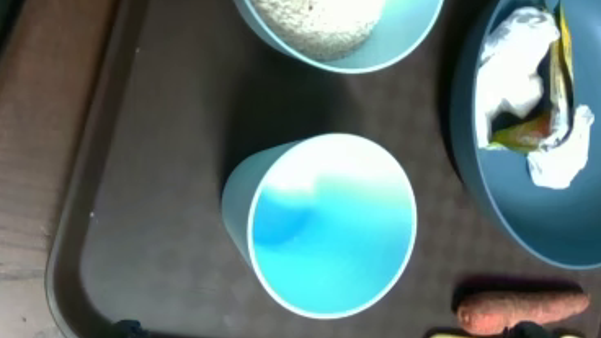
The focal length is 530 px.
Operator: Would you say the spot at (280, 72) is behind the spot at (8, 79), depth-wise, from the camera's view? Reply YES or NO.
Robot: YES.
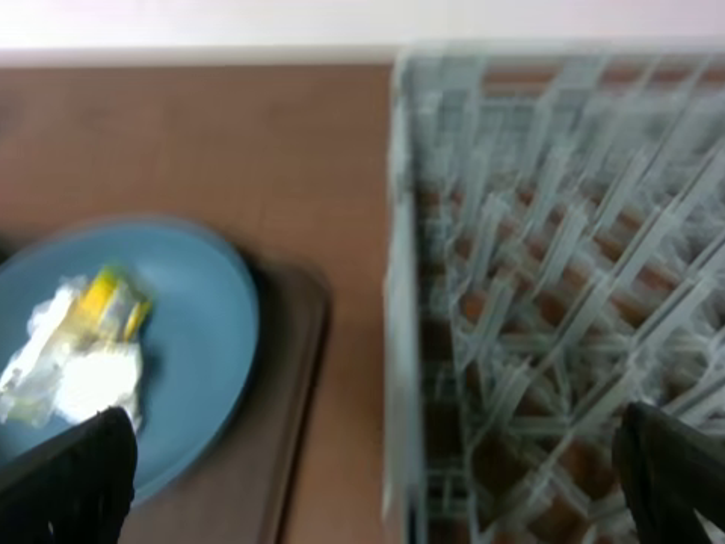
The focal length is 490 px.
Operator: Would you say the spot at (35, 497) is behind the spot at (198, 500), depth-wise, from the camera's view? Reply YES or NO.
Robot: NO.
